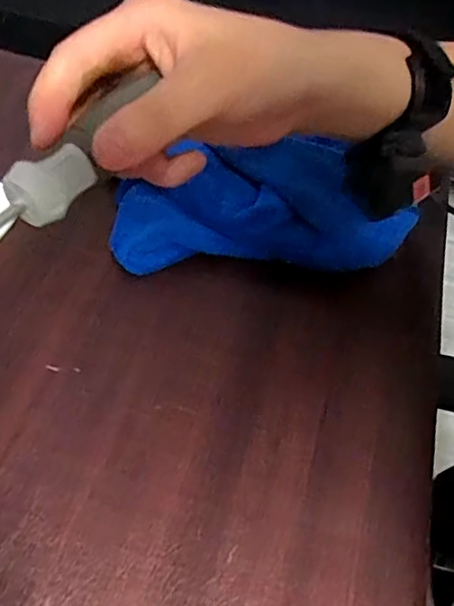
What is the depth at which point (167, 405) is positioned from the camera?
1.162 ft

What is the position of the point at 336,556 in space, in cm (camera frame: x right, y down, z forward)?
(5.7, 13.0, 31.3)

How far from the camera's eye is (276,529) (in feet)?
1.042

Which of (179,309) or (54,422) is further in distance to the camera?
(179,309)

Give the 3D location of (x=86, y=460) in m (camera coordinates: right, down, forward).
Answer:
(-0.078, 0.087, 0.333)

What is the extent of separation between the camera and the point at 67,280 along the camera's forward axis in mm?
413

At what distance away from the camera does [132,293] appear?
39.9 cm

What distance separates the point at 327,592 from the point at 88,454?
0.145 meters

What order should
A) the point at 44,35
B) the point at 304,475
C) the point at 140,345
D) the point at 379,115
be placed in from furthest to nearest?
the point at 44,35, the point at 140,345, the point at 304,475, the point at 379,115

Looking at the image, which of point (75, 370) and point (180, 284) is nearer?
point (75, 370)

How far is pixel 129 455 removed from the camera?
13.20 inches

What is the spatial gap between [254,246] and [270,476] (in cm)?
15.7

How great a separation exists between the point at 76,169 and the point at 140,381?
0.609 feet

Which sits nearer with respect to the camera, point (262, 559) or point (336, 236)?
point (262, 559)

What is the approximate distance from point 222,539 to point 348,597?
2.65 inches

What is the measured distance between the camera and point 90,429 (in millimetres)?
343

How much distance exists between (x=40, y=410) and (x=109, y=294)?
0.090m

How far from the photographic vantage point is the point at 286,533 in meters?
0.317

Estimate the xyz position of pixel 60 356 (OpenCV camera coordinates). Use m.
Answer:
(-0.106, 0.033, 0.373)

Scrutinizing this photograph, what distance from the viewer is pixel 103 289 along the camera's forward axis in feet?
1.324

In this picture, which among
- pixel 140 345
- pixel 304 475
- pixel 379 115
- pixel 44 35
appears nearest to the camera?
pixel 379 115

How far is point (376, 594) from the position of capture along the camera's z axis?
30.7 cm

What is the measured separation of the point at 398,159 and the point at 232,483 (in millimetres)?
202
